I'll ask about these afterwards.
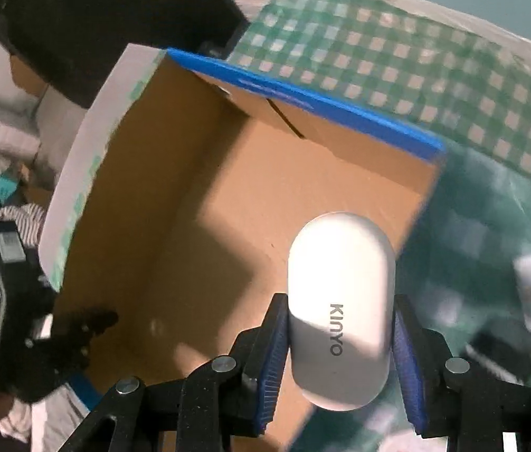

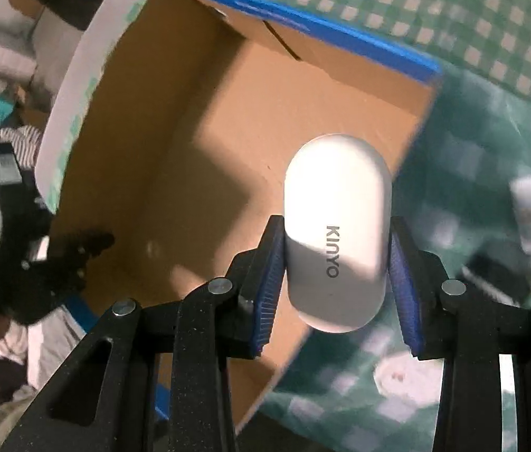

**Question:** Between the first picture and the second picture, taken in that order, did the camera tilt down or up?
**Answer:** down

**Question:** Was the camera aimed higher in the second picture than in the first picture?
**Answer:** no

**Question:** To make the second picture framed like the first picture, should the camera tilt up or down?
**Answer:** up

